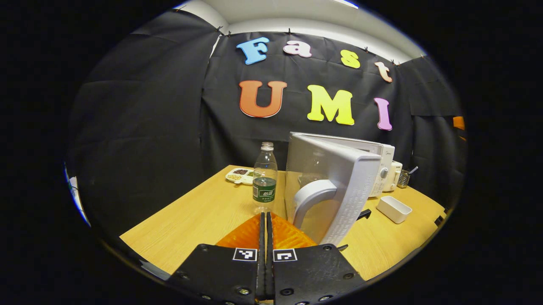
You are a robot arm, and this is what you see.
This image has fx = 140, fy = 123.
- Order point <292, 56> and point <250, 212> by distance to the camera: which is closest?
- Point <250, 212>.
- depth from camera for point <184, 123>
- 65.7 cm.
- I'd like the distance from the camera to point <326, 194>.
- 12.3 cm.
